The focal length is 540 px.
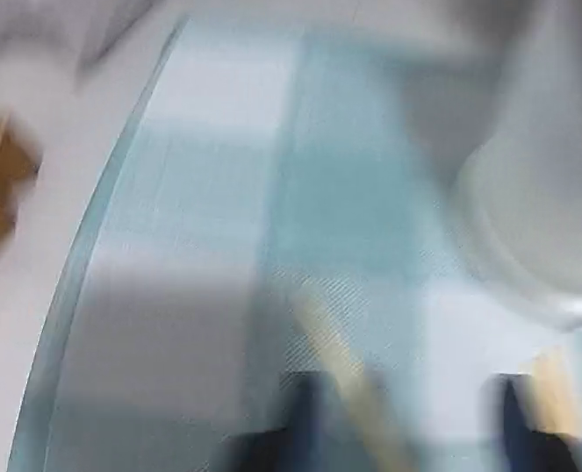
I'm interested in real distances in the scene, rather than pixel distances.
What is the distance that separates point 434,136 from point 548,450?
219 millimetres

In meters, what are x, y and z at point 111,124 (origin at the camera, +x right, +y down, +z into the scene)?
(-0.296, -0.179, 0.836)

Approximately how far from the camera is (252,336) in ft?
0.694

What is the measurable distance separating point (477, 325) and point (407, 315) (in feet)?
0.101

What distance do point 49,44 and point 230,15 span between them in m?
0.356

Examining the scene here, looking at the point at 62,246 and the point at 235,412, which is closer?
the point at 235,412

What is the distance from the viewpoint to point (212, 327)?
21.3cm

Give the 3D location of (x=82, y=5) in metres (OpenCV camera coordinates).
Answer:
(-0.380, -0.394, 0.836)

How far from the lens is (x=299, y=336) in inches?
8.35

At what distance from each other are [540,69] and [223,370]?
0.157 metres

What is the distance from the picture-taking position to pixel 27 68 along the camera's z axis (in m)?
0.909

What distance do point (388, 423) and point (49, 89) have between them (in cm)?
89.8

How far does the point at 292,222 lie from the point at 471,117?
0.411 feet

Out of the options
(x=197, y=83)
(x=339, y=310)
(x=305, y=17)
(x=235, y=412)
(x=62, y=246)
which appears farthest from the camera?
(x=305, y=17)

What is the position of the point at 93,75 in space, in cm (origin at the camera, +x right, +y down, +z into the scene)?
(-36.2, -28.2, 89.7)

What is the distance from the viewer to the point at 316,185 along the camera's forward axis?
25.5 centimetres

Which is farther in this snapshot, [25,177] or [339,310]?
[25,177]

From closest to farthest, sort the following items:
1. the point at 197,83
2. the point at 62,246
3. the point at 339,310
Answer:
the point at 339,310
the point at 197,83
the point at 62,246

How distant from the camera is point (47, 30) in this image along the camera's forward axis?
85.0 cm

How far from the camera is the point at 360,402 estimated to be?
0.650 feet

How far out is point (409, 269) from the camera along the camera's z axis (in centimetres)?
23.1

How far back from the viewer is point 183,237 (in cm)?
23.5

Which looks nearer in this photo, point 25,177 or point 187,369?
point 187,369
